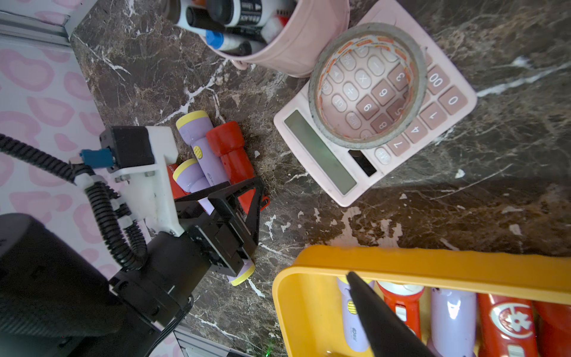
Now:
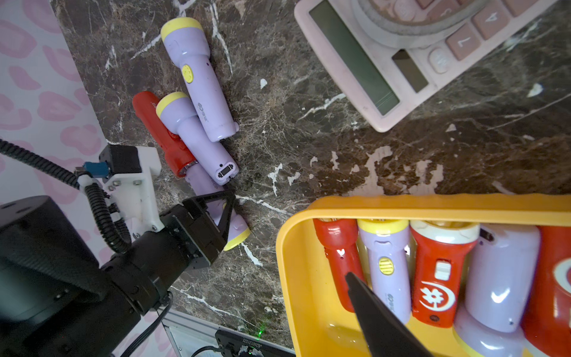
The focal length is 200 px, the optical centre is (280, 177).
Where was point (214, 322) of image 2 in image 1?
[225, 344]
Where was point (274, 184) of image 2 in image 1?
[270, 230]
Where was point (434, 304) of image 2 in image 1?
hidden
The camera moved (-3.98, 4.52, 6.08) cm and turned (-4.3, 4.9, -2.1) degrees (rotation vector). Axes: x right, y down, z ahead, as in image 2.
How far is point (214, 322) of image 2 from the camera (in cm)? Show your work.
Match in image 1: (225, 344)
Lens distortion: small, but non-square pixels can throw off triangulation
Depth ~ 42.5 cm
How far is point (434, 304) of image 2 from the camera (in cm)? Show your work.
Match in image 1: hidden, so can't triangulate
Depth ~ 19.2 cm
